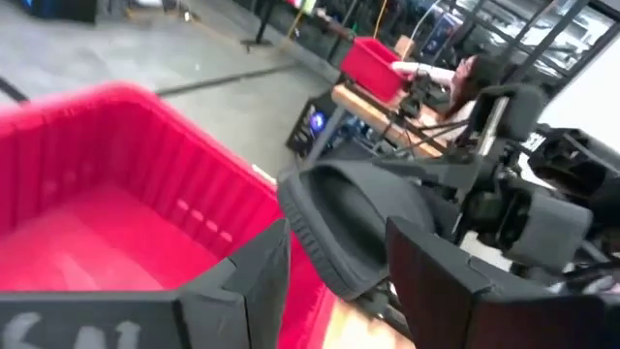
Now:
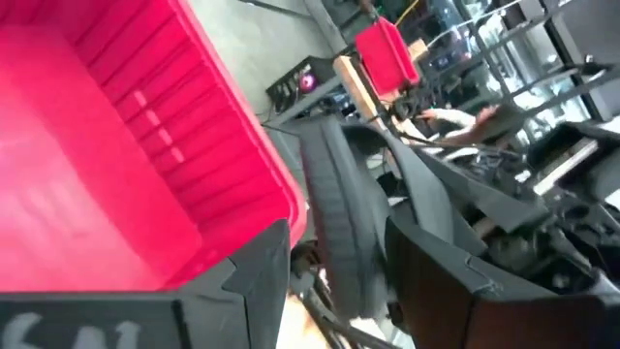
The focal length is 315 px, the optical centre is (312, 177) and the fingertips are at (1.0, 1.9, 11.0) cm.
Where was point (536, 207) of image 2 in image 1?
[477, 164]
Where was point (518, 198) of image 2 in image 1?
[467, 163]
